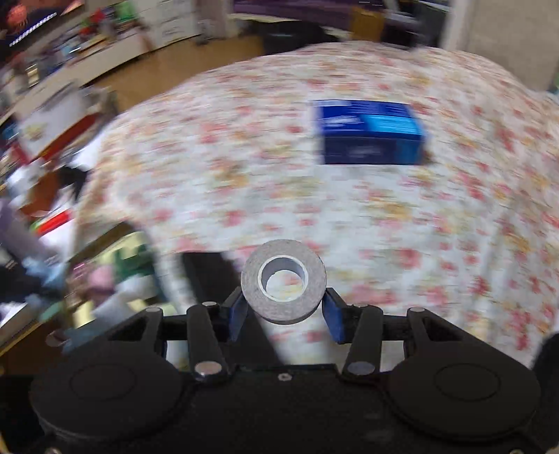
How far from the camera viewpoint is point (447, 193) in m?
0.31

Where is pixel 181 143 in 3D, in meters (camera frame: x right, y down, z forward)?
(-0.181, -0.148, 0.407)

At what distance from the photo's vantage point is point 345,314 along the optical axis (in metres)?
0.10

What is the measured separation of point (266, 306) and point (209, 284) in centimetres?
12.1

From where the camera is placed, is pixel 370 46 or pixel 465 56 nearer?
pixel 465 56

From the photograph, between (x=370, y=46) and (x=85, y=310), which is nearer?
(x=85, y=310)

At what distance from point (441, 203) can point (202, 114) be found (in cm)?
42.9

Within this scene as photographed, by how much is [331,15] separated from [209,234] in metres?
1.47

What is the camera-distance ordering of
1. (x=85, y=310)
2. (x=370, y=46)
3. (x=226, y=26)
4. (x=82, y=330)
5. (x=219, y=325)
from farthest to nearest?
(x=226, y=26) > (x=370, y=46) > (x=85, y=310) > (x=82, y=330) > (x=219, y=325)

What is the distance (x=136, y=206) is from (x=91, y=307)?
0.19 metres

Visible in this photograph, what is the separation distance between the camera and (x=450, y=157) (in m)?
0.35

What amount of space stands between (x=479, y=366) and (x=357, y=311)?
5.6 cm

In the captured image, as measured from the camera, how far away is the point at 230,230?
1.011ft

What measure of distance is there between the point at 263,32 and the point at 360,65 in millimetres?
938

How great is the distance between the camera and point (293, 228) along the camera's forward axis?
301mm

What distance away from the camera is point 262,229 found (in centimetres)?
30.4

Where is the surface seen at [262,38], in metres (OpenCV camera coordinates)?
(-0.129, -1.038, 1.134)

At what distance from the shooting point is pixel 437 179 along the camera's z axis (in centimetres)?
32.5

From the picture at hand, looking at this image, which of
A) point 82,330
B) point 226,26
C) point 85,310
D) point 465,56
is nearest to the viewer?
point 82,330

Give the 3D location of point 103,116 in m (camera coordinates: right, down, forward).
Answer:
(-0.601, -0.373, 0.642)

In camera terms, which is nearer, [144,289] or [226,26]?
[144,289]

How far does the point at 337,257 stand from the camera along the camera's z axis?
27.6 centimetres

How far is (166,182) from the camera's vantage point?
366 mm
